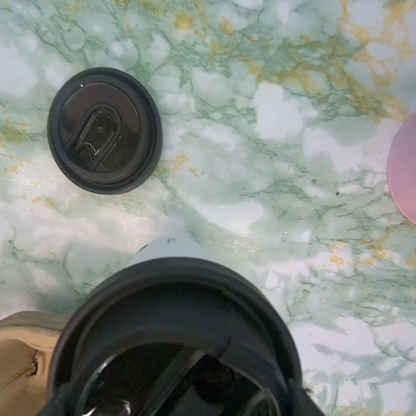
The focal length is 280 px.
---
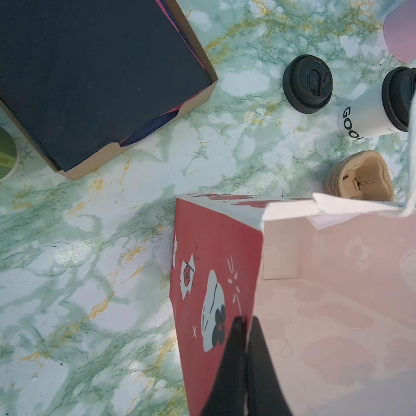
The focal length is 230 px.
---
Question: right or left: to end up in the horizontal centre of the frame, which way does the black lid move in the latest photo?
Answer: left

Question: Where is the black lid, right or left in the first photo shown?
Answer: left

